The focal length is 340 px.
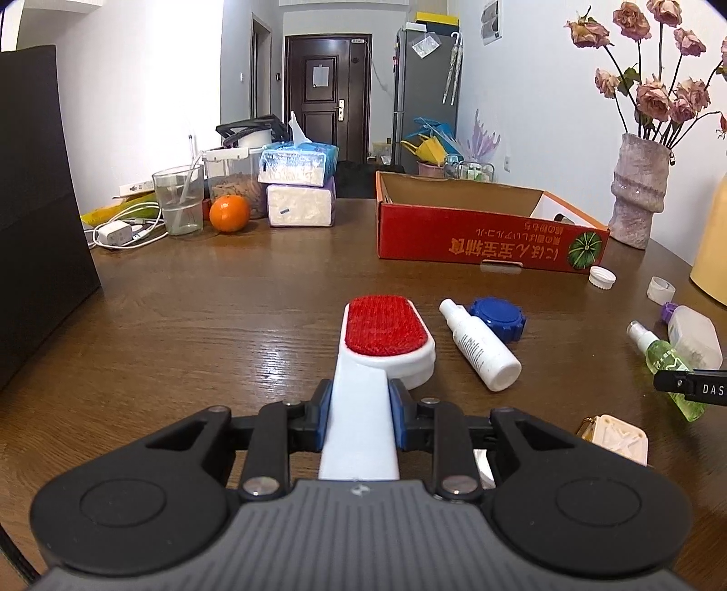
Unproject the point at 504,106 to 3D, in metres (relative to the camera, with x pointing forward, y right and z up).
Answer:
(1.717, 0.877, 1.220)

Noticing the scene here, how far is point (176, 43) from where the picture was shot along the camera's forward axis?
1824 mm

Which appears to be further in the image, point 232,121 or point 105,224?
point 232,121

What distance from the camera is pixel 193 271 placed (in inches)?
14.98

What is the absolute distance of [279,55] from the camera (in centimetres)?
351.1

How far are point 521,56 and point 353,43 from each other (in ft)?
10.627

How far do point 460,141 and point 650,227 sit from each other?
2401 millimetres

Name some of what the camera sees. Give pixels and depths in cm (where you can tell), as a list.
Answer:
- worktop [227, 309]: 31.1 cm
- lint brush [384, 338]
- blue lid [497, 318]: 28.0 cm

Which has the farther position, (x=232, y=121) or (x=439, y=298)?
(x=232, y=121)

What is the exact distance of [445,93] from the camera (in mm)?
2574

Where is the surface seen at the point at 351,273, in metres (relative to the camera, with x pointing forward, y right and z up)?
(0.381, -0.012, 0.034)

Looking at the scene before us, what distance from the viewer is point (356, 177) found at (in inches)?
69.30

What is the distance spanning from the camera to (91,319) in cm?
28.4

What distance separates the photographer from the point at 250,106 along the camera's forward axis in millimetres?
2982

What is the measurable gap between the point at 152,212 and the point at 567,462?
0.691 metres

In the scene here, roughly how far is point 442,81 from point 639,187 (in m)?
2.674

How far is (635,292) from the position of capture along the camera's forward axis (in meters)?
0.376

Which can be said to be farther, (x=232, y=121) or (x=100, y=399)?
(x=232, y=121)
